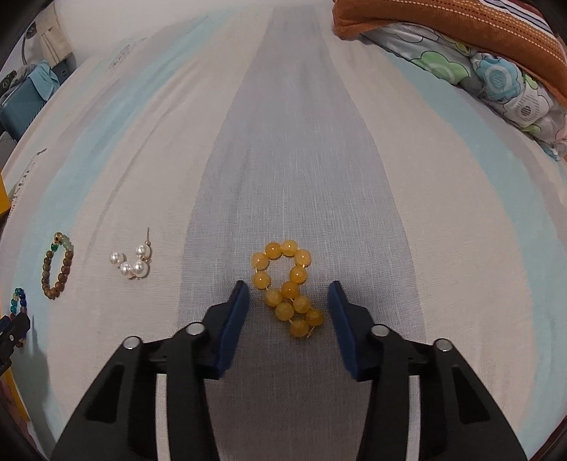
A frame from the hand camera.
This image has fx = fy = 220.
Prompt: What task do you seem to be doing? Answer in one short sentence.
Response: I seem to be picking up beaded jewellery from a bed.

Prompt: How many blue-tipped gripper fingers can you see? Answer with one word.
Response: Two

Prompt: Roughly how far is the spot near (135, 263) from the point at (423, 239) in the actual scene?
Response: approx. 20.2 cm

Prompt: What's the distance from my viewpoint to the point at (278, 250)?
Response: approx. 13.2 cm

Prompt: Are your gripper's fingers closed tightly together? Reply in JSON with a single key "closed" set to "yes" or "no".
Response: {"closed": "no"}

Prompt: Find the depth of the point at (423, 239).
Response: approx. 13.8 cm

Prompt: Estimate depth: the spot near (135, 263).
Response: approx. 12.6 cm

